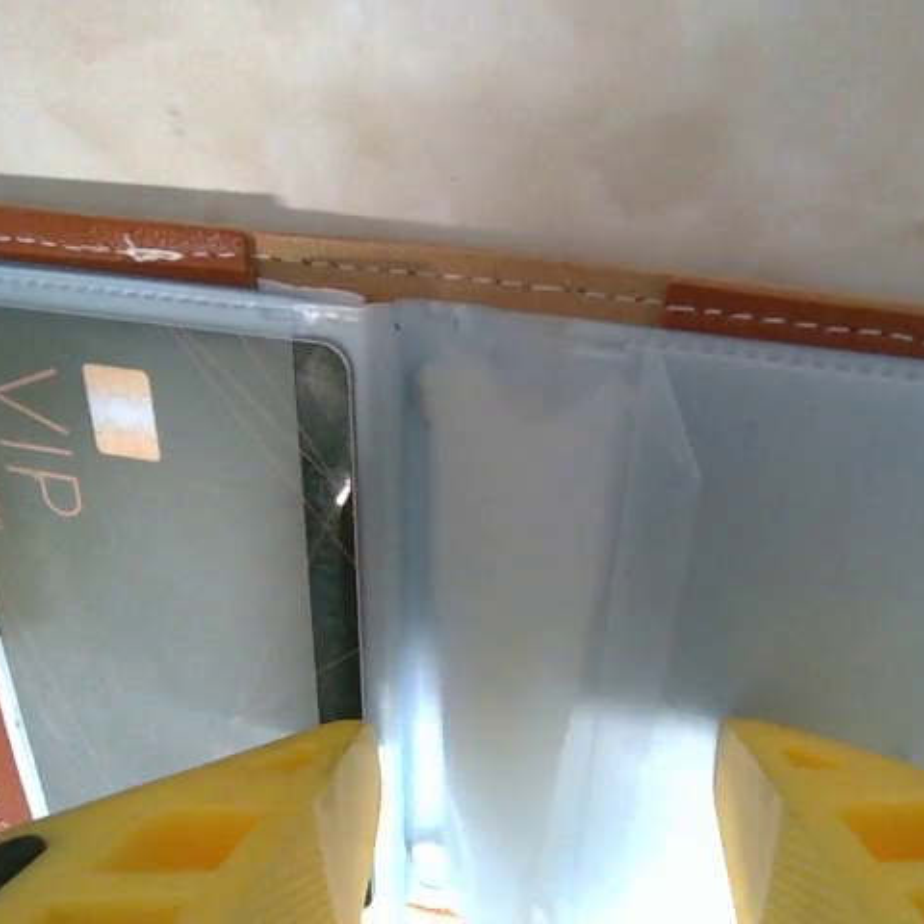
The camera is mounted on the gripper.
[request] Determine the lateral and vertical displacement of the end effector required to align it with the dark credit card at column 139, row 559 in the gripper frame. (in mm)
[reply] Left by 53 millimetres, up by 20 millimetres
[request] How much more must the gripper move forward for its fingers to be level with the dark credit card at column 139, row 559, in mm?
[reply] About 14 millimetres
